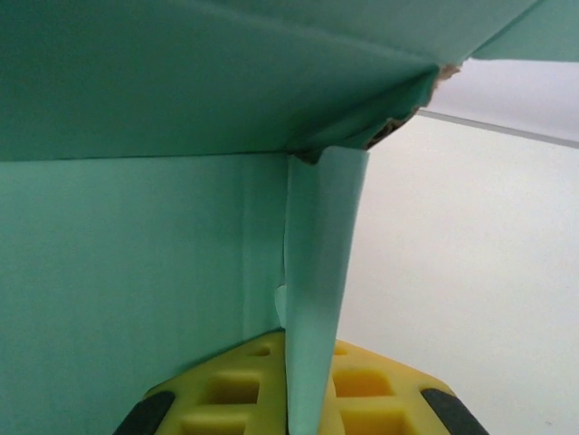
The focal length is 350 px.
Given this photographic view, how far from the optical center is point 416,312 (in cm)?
31.1

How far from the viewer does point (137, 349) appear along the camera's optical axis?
0.216ft

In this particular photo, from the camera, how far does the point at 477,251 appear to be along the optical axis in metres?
0.35

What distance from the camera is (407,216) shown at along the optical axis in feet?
1.24

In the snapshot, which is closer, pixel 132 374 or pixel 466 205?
pixel 132 374

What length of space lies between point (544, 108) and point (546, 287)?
236 millimetres

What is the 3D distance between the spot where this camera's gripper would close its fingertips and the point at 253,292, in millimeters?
25

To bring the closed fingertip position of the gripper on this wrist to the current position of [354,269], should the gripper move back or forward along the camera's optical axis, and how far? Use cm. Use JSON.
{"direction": "forward", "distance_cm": 24.5}

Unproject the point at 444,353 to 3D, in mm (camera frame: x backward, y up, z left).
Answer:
(-287, -112, -125)

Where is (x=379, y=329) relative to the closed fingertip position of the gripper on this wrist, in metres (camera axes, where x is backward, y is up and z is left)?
(-0.208, -0.061, -0.074)

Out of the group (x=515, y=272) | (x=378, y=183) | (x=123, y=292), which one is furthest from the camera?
(x=378, y=183)

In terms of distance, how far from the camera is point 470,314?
1.009ft

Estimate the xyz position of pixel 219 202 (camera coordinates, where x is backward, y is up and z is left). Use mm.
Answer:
(-69, 3, 14)

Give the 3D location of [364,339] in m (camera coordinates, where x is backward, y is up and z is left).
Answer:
(-0.297, -0.103, -0.061)

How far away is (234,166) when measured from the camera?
0.07 m

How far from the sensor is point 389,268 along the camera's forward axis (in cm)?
33.8

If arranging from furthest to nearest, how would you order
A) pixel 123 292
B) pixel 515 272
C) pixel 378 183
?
pixel 378 183
pixel 515 272
pixel 123 292

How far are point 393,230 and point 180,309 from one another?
322 millimetres

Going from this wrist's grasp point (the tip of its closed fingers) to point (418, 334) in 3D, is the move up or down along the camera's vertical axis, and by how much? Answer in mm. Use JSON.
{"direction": "down", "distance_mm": 64}

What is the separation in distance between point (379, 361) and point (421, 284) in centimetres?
27.4

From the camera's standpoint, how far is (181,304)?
6.9 cm

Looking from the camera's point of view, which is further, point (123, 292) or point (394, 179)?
point (394, 179)

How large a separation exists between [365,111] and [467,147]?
43.4 centimetres

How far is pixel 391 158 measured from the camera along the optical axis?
43.4cm

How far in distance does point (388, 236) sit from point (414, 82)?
312 mm

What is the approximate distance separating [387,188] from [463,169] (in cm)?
9.8

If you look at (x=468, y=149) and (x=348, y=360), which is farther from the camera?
(x=468, y=149)
